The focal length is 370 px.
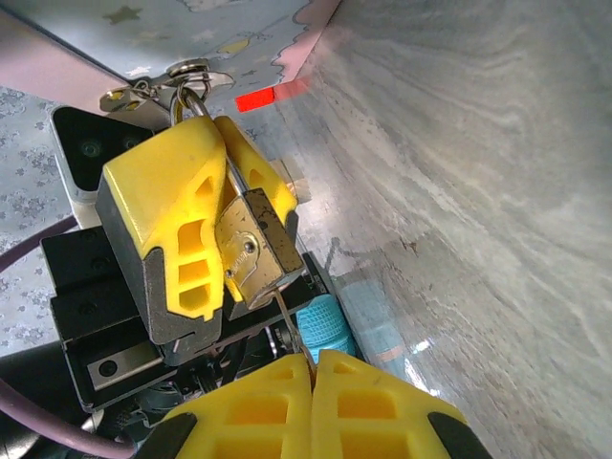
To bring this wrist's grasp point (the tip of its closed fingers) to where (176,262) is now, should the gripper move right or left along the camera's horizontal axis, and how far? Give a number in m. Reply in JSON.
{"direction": "left", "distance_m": 0.040}

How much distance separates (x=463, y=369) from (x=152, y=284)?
0.296ft

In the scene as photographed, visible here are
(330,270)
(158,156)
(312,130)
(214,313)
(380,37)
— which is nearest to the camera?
(380,37)

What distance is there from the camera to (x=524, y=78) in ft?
0.149

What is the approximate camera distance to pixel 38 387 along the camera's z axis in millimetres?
149

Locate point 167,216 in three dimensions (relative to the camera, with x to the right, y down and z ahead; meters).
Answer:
(-0.038, -0.004, 0.101)

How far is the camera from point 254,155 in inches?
4.37

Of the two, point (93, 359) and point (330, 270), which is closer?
point (93, 359)

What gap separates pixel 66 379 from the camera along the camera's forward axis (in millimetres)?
156

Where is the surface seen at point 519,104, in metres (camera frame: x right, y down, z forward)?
(0.027, -0.016, 0.048)

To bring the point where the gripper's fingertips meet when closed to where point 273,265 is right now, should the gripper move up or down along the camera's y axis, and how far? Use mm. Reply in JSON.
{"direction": "up", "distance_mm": 26}

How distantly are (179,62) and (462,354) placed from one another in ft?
0.362

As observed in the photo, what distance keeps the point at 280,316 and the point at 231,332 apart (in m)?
0.023

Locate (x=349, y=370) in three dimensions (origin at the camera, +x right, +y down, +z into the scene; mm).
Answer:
(9, 30, 80)

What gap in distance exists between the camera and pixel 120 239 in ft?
0.385

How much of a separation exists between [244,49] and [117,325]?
11.1 centimetres

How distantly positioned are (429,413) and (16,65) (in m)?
0.106

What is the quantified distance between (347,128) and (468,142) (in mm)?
70

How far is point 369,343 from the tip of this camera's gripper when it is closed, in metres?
0.165

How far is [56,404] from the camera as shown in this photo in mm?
152

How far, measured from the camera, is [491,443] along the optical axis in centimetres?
9.7

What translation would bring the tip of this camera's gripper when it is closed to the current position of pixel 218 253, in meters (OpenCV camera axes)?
(-0.029, -0.028, 0.025)

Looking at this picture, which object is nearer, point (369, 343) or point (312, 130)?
point (312, 130)

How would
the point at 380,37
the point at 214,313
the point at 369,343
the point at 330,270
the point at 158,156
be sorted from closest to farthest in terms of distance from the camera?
the point at 380,37
the point at 158,156
the point at 214,313
the point at 369,343
the point at 330,270

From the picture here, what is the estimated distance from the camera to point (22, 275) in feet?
2.238

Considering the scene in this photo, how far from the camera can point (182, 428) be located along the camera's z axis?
59 mm

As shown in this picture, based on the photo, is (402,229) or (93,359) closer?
(402,229)
